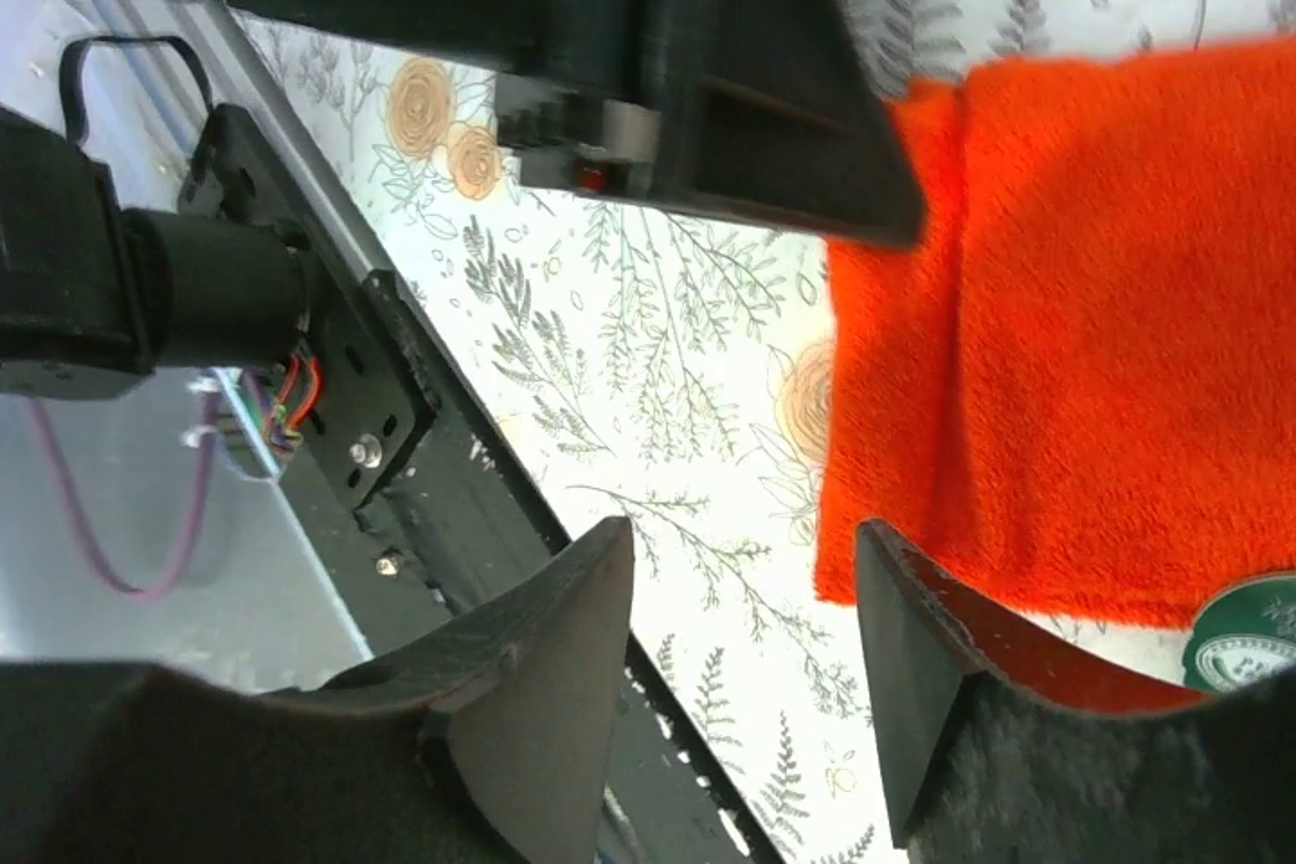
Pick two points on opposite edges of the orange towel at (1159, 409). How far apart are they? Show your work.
Actual size ≈ 13.1 cm
Endpoints: (1159, 56), (1159, 625)
Size in pixels = 625 - 56 = 569 px
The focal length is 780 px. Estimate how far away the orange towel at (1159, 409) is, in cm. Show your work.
Depth = focal length * actual size / size in pixels = 780 * 13.1 / 569 = 18.0 cm
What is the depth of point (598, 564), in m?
0.114
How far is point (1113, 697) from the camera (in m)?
0.065
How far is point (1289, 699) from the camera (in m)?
0.034
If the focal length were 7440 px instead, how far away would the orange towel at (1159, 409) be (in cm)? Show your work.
Depth = focal length * actual size / size in pixels = 7440 * 13.1 / 569 = 171.3 cm
